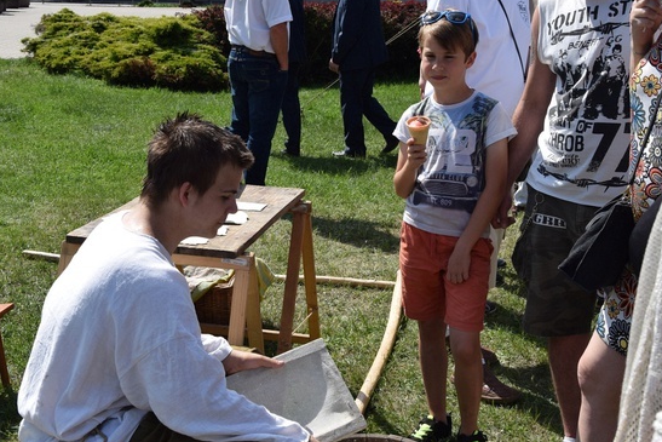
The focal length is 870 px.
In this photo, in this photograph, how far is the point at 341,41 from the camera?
897 centimetres

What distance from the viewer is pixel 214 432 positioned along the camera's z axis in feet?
7.43

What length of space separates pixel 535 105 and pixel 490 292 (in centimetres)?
233

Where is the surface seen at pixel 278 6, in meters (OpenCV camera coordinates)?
(-0.40, -1.66, 6.68)

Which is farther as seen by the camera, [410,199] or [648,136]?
[410,199]

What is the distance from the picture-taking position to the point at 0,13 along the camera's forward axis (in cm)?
3164

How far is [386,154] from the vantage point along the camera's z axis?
368 inches

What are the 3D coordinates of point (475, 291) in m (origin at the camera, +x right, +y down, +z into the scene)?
(0.53, 0.26, 3.21)

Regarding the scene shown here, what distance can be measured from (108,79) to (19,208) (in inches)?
287

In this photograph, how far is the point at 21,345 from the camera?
446 centimetres

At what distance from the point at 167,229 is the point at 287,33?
14.9 ft

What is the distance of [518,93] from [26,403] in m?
2.67

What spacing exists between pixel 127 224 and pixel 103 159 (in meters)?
6.53

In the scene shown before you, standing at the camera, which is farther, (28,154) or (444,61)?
(28,154)

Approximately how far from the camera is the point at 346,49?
9001 mm

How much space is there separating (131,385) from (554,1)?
1.90 metres

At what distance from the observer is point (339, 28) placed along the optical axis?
903cm

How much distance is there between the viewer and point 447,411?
3.80 m

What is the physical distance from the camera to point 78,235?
3.40m

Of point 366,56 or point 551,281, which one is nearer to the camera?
point 551,281

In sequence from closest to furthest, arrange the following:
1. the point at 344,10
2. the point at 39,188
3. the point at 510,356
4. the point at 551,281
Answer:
the point at 551,281
the point at 510,356
the point at 39,188
the point at 344,10

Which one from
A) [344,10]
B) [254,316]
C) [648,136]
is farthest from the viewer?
[344,10]

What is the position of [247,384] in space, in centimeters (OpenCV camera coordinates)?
(-26, 52, 276)
